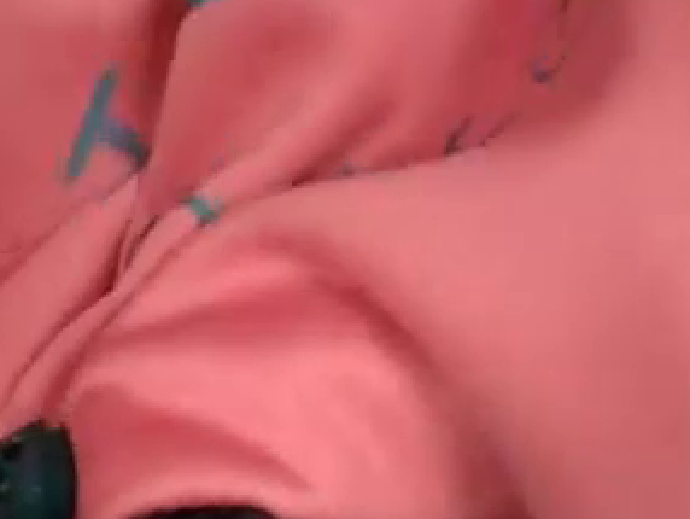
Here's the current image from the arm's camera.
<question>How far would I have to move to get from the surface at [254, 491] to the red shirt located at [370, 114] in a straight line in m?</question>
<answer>0.047</answer>
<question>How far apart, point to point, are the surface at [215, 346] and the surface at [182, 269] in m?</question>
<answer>0.011</answer>
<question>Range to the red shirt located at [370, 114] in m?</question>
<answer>0.136</answer>
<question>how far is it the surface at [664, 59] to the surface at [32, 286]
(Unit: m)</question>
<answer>0.082</answer>
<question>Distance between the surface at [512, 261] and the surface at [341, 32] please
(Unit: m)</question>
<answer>0.035</answer>
